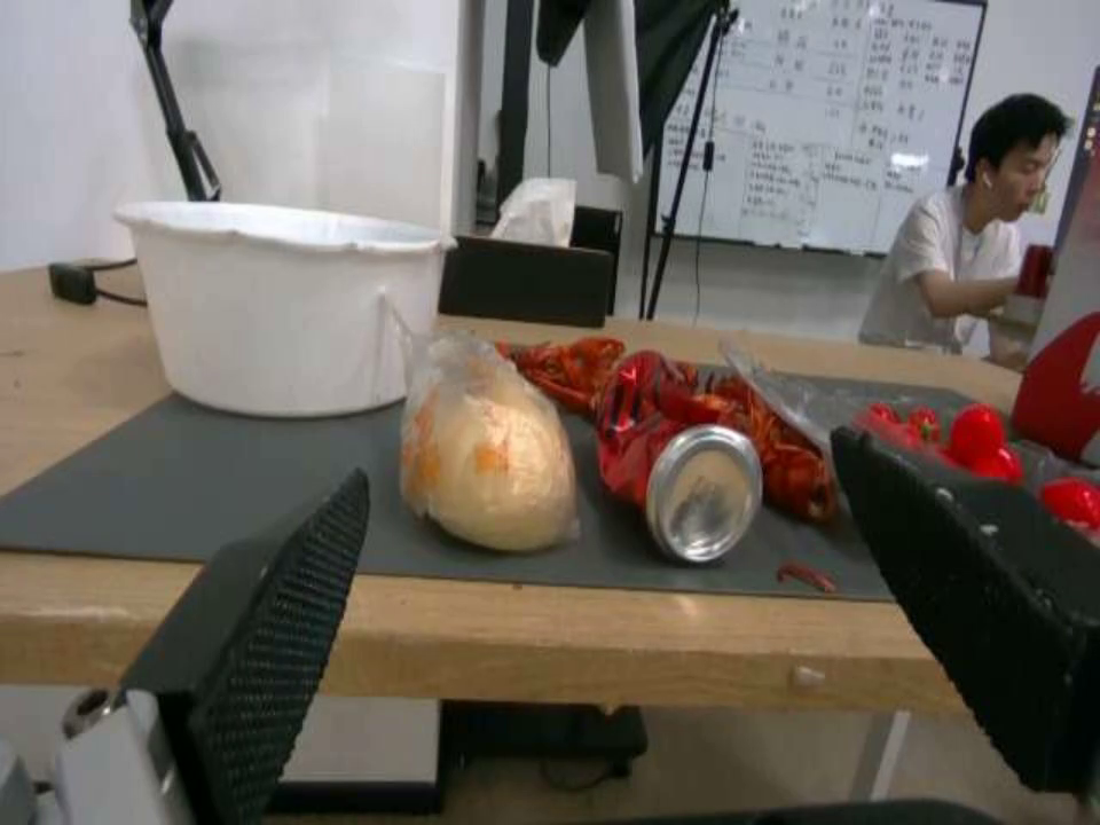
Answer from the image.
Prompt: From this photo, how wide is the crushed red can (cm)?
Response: 5.4 cm.

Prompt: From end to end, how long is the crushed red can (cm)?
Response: 11.3 cm.

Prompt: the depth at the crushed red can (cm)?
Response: 24.2 cm.

